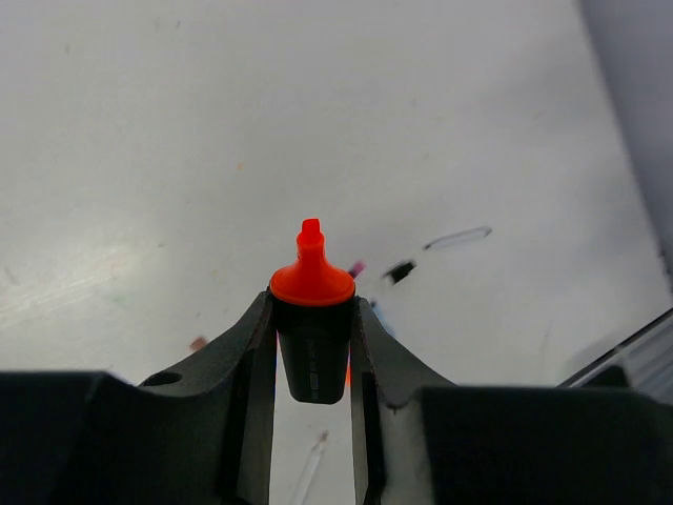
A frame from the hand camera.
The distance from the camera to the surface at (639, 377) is 57.0 cm.
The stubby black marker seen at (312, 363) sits 15.3 cm from the camera.
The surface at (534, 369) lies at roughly 52.0 cm from the camera.
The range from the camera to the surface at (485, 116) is 50.2 cm.
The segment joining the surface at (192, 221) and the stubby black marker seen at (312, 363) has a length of 28.9 cm.
